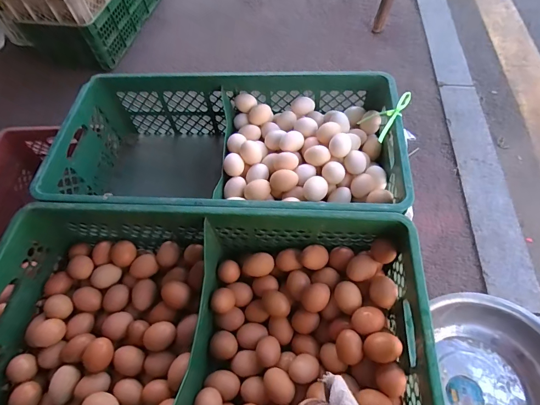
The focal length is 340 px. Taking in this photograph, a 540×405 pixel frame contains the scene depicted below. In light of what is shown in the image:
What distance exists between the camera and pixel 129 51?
4.086 ft

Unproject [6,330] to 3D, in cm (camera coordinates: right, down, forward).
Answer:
(-42.1, 20.4, 54.5)

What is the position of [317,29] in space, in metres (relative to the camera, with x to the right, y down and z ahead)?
(0.180, -0.653, 1.289)

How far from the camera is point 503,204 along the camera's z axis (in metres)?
0.886

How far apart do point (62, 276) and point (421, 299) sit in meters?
0.603

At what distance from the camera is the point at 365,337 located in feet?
1.633

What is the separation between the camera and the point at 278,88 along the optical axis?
28.20 inches

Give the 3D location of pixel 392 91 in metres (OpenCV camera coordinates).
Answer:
(0.227, -0.206, 0.635)

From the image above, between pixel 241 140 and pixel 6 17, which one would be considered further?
pixel 6 17

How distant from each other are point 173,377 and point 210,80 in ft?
1.808

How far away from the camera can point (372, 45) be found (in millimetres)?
1237

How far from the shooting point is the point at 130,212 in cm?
54.3

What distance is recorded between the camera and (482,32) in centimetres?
128.6

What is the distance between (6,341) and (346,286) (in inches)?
21.67

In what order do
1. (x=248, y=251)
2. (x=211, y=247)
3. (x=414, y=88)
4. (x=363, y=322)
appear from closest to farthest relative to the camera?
(x=363, y=322) < (x=211, y=247) < (x=248, y=251) < (x=414, y=88)

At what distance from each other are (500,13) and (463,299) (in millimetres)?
1233

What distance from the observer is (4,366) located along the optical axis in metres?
0.540

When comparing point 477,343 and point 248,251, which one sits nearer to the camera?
point 248,251

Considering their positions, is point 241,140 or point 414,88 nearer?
point 241,140

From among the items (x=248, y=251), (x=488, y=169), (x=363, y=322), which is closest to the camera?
(x=363, y=322)

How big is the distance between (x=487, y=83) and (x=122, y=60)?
127.1 cm

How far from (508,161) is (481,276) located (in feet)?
1.319

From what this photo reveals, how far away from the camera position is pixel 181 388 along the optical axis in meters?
0.455
